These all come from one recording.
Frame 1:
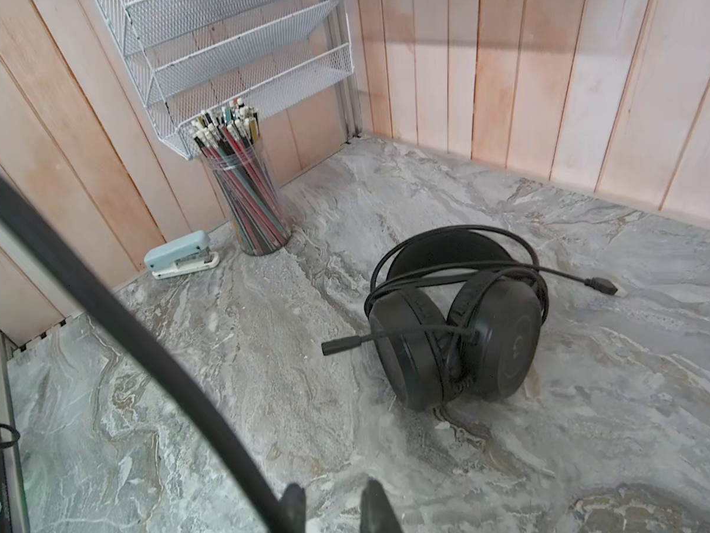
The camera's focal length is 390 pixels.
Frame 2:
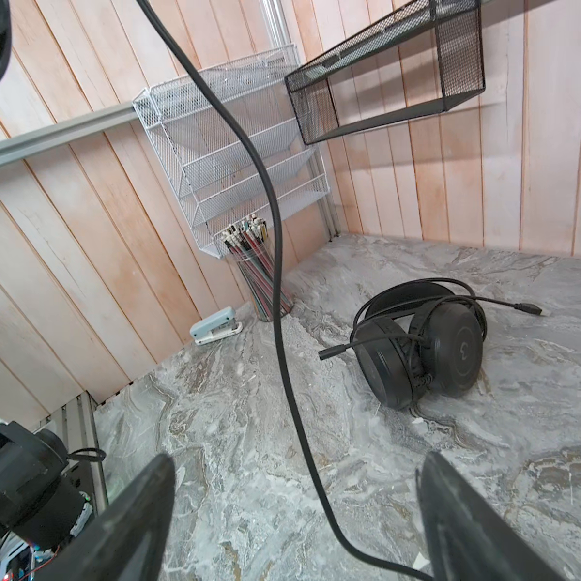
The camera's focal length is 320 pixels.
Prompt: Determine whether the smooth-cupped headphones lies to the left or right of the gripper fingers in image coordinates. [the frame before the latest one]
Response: right

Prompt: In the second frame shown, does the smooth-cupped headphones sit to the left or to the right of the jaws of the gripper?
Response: right

